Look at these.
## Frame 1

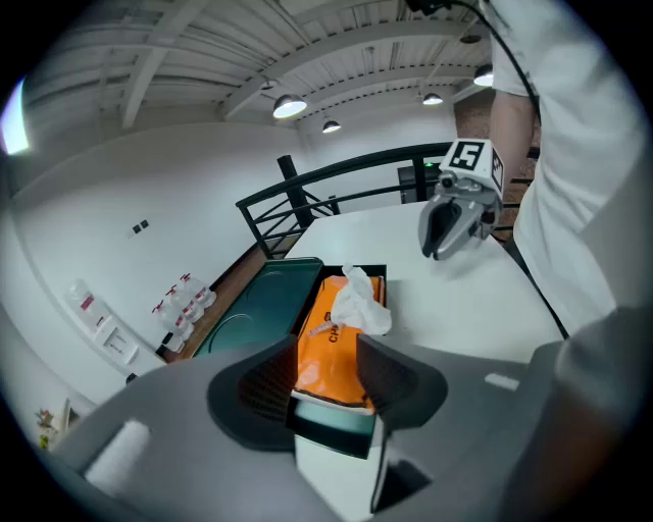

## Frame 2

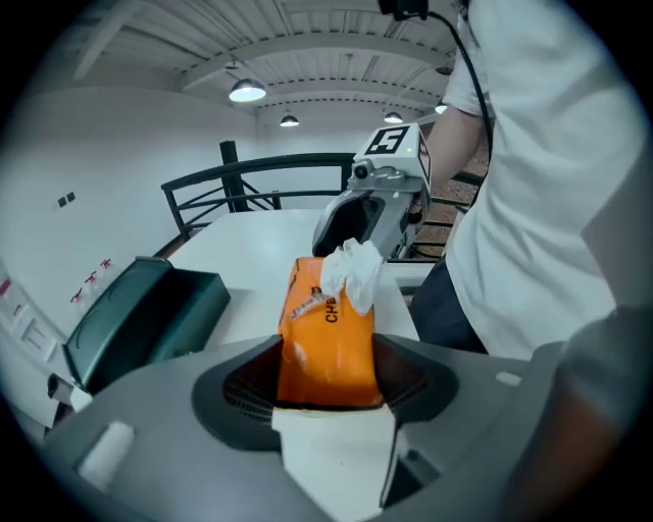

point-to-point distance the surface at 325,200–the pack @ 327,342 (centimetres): 380.8
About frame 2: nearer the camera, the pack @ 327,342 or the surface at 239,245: pack @ 327,342
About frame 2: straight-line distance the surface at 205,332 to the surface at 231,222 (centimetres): 44.0
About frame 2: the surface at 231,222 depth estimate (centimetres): 49.8
